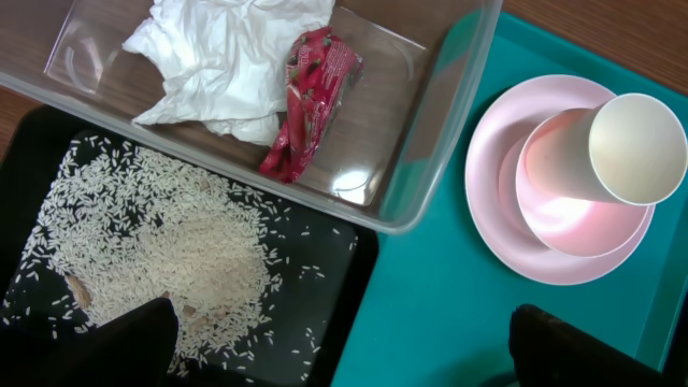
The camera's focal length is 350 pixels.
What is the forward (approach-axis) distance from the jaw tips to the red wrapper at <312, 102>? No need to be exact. Approx. 0.18 m
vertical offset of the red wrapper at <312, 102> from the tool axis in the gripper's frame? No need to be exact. Up: 0.02 m
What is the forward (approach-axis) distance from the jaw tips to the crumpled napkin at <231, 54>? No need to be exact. Approx. 0.21 m
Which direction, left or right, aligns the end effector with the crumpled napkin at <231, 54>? Left
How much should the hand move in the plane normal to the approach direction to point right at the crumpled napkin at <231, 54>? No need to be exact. Left: 0.08 m / up: 0.05 m
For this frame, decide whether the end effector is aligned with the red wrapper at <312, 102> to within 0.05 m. Yes
